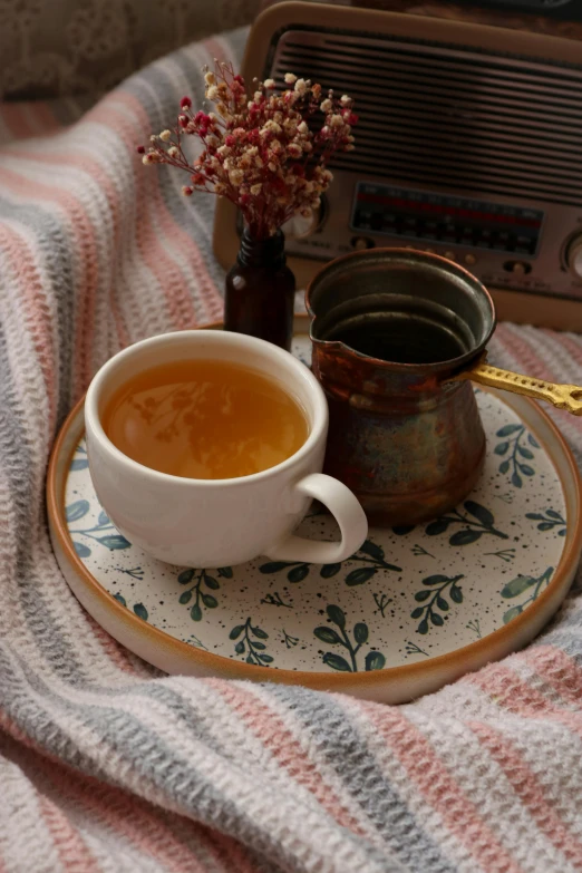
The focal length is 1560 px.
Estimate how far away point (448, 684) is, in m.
0.65
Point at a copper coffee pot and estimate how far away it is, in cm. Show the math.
Pixel: (407, 378)
Edge pixels: (387, 249), (429, 516)
Size in the image = sqrt((429 - 387)^2 + (516 - 249)^2) = 270 px
Physical size: about 12.0 cm
Distance from the camera = focal length * physical size / size in the image = 1560 * 12.0 / 270 = 69.3 cm
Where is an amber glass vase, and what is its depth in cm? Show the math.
Pixel: (261, 291)
Edge pixels: (248, 230), (264, 339)
Size in the image = sqrt((264 - 248)^2 + (339 - 230)^2) = 110 px
Physical size: about 5.0 cm
Distance from the camera = focal length * physical size / size in the image = 1560 * 5.0 / 110 = 70.9 cm
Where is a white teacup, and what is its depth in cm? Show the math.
Pixel: (221, 502)
Edge pixels: (87, 397), (359, 546)
Size in the image = sqrt((359 - 87)^2 + (546 - 397)^2) = 310 px
Physical size: about 12.7 cm
Distance from the camera = focal length * physical size / size in the image = 1560 * 12.7 / 310 = 63.9 cm
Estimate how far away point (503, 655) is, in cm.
66.2
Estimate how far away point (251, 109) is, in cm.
64.5
